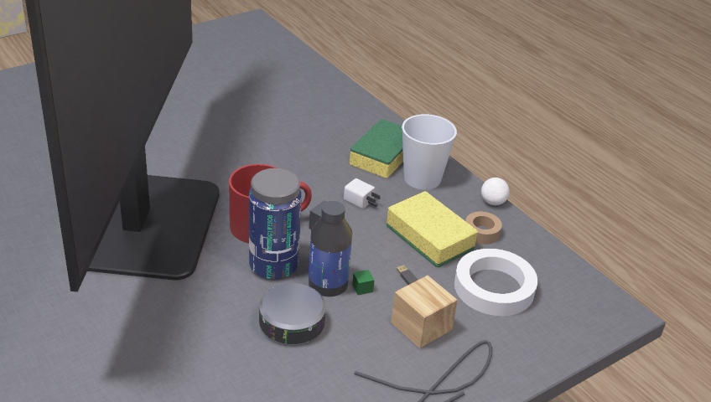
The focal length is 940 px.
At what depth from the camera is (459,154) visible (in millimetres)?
2709

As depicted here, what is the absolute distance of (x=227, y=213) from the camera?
1393mm

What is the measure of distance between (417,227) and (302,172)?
24.1 centimetres

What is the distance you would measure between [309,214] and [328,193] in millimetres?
95

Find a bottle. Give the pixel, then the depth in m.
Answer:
(330,251), 1.218 m

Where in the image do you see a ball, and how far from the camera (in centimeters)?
[495, 191], 142.7 centimeters

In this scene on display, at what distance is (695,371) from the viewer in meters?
2.091

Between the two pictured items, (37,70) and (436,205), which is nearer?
(37,70)

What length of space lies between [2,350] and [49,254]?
182 millimetres

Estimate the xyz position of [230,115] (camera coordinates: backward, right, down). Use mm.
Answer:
(-1607, -214, -146)

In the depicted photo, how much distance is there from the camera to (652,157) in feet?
9.084

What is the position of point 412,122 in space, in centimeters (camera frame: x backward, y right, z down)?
(-147.0, 9.0, -12.2)

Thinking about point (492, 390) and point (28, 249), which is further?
point (28, 249)

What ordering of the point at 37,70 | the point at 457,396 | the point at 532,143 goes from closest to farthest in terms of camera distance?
the point at 37,70, the point at 457,396, the point at 532,143

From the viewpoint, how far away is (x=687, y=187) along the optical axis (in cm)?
265.8

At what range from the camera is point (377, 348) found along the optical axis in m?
1.197

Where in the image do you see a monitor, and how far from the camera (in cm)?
[107, 131], 108.8 cm

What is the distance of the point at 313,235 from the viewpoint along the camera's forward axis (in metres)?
1.223

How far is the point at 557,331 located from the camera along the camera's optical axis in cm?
124.5

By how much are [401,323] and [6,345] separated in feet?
1.612
